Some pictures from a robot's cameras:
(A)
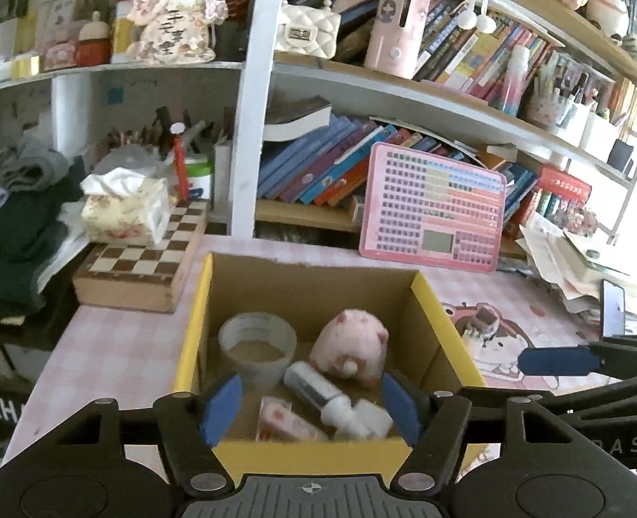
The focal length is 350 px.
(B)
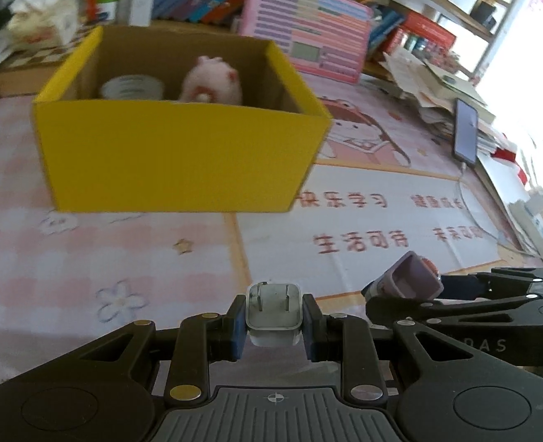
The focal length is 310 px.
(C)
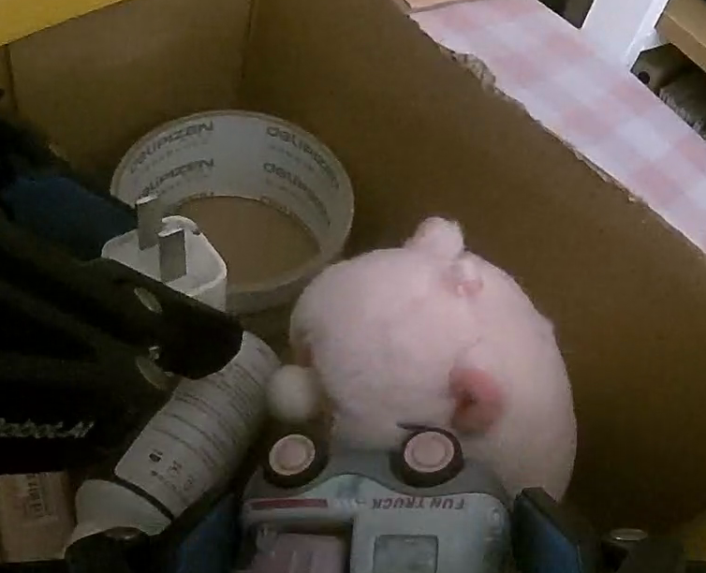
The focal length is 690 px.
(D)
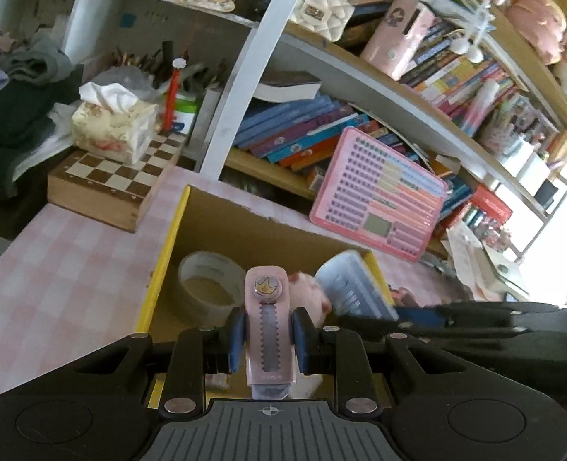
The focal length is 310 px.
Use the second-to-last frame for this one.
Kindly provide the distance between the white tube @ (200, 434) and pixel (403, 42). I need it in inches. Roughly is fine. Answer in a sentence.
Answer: The estimated distance from pixel (403, 42) to the white tube @ (200, 434) is 5 inches.
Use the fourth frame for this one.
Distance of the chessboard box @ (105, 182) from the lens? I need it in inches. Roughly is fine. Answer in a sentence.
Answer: From where the picture was taken, the chessboard box @ (105, 182) is about 14 inches away.
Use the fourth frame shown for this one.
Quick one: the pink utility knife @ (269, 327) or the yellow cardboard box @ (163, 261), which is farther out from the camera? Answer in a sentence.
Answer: Of the yellow cardboard box @ (163, 261) and the pink utility knife @ (269, 327), the one with the larger depth is the yellow cardboard box.
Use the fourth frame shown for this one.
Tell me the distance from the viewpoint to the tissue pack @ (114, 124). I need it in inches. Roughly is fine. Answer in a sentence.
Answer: The depth at the tissue pack @ (114, 124) is 14 inches.
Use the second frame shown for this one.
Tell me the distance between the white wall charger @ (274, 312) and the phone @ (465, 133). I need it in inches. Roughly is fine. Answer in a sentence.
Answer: Measured in 3D, the distance from the white wall charger @ (274, 312) to the phone @ (465, 133) is 27 inches.
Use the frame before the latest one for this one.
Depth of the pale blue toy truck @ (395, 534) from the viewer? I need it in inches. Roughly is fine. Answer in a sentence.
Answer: From where the picture was taken, the pale blue toy truck @ (395, 534) is about 5 inches away.
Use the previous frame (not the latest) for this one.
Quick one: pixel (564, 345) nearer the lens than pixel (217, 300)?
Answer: nope
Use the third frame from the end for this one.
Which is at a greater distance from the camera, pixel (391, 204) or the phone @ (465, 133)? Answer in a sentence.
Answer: Of pixel (391, 204) and the phone @ (465, 133), the camera is farther from the phone @ (465, 133).
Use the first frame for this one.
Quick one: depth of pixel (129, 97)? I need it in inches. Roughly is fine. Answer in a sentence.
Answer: Pixel (129, 97) is at a depth of 29 inches.
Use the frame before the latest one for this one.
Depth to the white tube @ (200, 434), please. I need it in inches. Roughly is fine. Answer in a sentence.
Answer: The white tube @ (200, 434) sits 7 inches from the camera.
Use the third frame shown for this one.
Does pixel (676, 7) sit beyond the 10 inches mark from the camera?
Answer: yep
